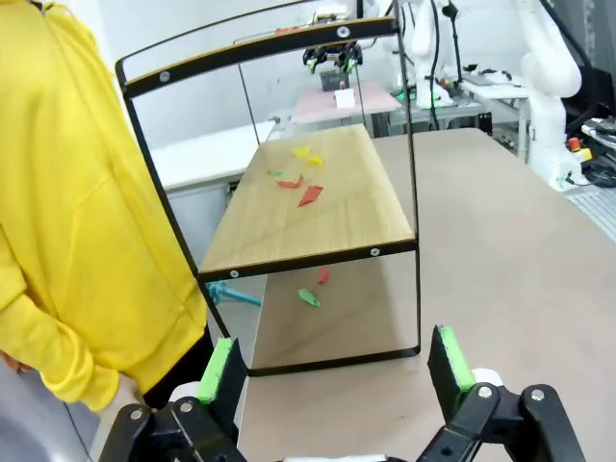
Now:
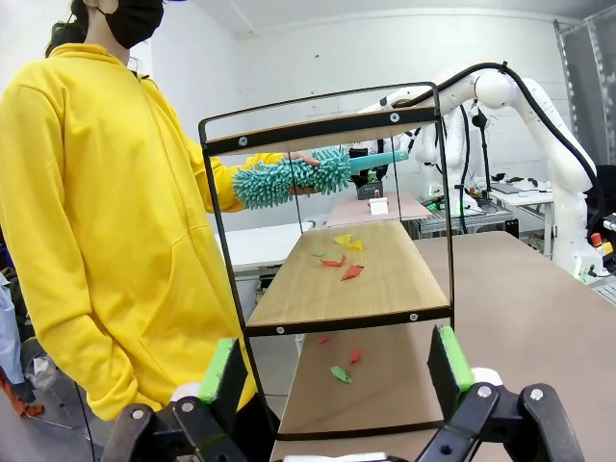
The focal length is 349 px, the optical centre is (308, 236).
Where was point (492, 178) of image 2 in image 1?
[463, 69]
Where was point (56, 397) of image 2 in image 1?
hidden
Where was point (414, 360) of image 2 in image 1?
[383, 278]
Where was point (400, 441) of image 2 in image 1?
[371, 372]
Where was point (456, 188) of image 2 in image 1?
[426, 78]
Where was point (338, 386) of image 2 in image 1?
[306, 309]
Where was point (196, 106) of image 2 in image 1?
[147, 15]
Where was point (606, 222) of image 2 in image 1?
[585, 127]
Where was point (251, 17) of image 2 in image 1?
out of view
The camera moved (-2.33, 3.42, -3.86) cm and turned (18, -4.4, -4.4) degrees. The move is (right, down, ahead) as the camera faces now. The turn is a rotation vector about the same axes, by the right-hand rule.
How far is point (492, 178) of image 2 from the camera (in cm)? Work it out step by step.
Same point in image 1: (463, 69)
Lens distortion: too large to triangulate
Estimated depth ~ 264.6 cm
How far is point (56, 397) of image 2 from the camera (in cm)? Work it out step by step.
Same point in image 1: hidden, so can't triangulate
Estimated depth ~ 167.9 cm
